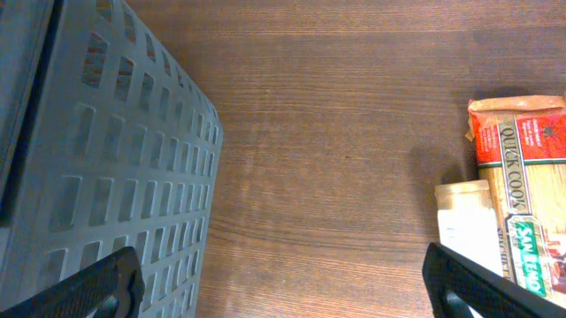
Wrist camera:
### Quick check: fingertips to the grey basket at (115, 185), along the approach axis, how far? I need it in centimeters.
~7.9 centimetres

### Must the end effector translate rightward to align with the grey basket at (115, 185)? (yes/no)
No

